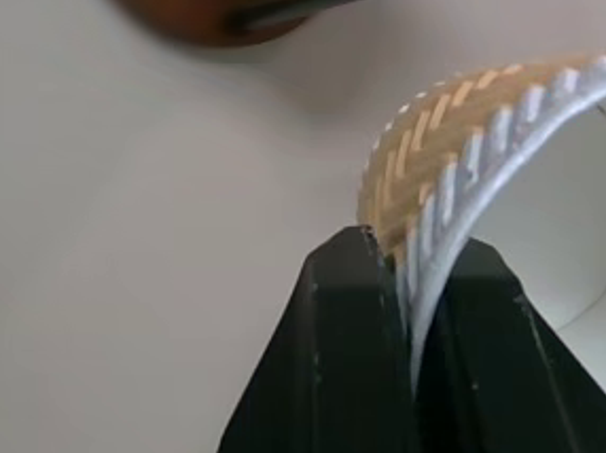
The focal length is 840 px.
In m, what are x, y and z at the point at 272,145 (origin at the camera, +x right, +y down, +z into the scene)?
(-0.011, -0.030, 0.301)

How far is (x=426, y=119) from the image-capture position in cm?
9.7

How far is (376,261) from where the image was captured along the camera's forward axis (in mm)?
77

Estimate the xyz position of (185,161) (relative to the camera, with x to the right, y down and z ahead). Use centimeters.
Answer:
(-4.0, -2.2, 28.6)

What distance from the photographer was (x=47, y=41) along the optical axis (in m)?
0.257

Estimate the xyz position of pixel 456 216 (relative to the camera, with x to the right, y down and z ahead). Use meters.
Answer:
(0.014, -0.001, 0.074)

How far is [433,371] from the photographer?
0.230 feet

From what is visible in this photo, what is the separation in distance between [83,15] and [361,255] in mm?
210

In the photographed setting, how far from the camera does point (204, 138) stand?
0.288 m

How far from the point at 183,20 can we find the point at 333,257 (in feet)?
0.677

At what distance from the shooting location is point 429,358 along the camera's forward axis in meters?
0.071

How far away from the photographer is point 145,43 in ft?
0.894

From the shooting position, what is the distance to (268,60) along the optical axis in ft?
0.969

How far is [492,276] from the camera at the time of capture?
0.243ft
